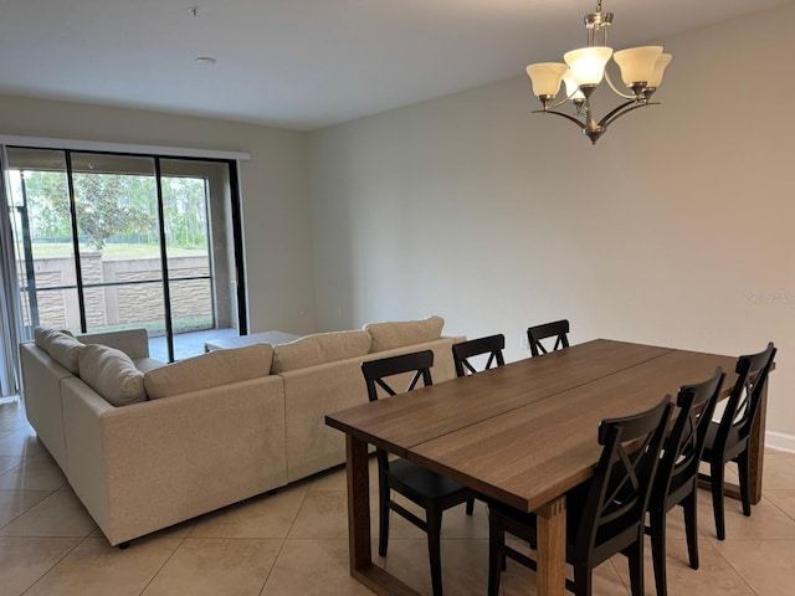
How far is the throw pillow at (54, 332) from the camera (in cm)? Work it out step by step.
Edges: (36, 345), (70, 331)
True size ≈ 25.3 cm
Size in the image = √((70 − 36)² + (345 − 331)²) = 37 px
Focal length ≈ 540 px
Depth = focal length × true size / size in the image = 540 × 25.3 / 37 = 369.2 cm
